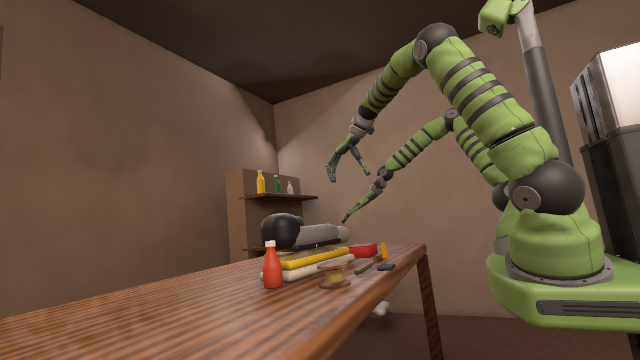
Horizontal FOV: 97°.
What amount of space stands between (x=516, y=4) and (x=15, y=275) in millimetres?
2296

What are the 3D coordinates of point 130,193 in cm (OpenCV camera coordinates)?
(-126.3, 9.0, 190.1)

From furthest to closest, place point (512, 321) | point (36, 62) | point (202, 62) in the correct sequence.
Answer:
1. point (202, 62)
2. point (512, 321)
3. point (36, 62)

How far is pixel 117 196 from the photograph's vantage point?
1.827 m

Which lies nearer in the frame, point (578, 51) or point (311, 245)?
point (311, 245)

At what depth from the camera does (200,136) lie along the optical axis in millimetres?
2501

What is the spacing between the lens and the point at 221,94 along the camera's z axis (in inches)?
110.95

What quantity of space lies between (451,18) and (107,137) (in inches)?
106.51

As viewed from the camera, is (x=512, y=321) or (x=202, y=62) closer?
(x=512, y=321)

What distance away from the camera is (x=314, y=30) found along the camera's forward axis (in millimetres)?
2301

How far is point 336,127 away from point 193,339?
2833mm

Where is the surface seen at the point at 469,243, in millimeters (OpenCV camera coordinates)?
(1302, 553, 2484)

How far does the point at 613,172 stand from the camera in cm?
65.9

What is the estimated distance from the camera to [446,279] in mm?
2544

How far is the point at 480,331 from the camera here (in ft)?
6.938

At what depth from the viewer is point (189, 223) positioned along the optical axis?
7.418 feet

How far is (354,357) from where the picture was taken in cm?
192.7

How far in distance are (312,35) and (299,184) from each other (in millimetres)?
1536

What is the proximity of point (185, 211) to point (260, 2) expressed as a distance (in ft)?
5.349

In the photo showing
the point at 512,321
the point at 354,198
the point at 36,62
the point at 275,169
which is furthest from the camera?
the point at 275,169

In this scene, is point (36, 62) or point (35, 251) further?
point (36, 62)

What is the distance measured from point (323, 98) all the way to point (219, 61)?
1.188 metres

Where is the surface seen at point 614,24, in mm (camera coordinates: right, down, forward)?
(2232, -1179, 2162)
